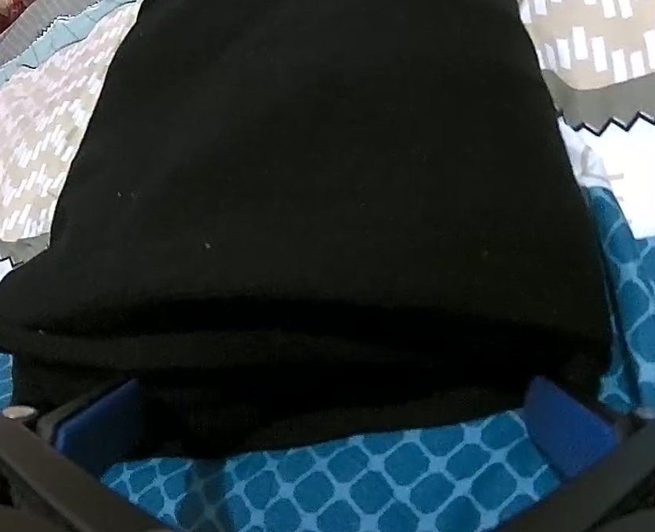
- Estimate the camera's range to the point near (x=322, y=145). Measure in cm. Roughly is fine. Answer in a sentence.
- It's 14 centimetres away.
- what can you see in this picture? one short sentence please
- a folded black cloth on a patterned fabric, with two blue-padded gripper fingers at the bottom.
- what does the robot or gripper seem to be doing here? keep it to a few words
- handling or folding black cloth
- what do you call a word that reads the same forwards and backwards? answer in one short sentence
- a word like that is called a palindrome.
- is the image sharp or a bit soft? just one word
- soft
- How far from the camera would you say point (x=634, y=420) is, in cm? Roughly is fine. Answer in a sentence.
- The camera is 9 centimetres from point (x=634, y=420).
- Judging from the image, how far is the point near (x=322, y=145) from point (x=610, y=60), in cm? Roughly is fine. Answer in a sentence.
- It comes to 11 centimetres.
